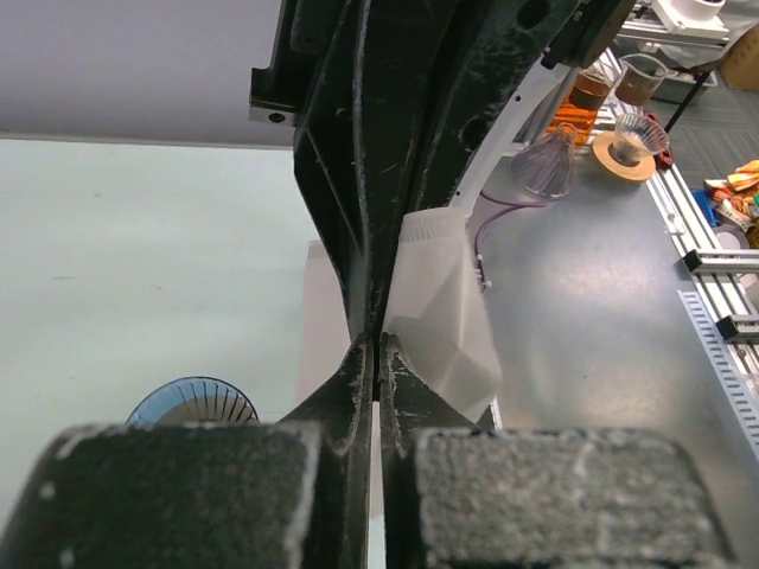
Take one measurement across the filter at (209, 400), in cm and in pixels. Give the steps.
Physical span ≈ 7.6 cm
Opposite edges: (142, 400), (249, 400)
Apparent span = 249 − 142 = 107 px
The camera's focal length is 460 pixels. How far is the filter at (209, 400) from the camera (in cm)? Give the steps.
Depth = focal length × physical span / apparent span = 460 × 7.6 / 107 = 32.7 cm
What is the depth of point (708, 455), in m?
0.58
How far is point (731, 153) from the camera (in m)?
2.24
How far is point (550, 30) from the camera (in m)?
0.12
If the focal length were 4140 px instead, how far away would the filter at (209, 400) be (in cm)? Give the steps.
Depth = focal length × physical span / apparent span = 4140 × 7.6 / 107 = 294.1 cm
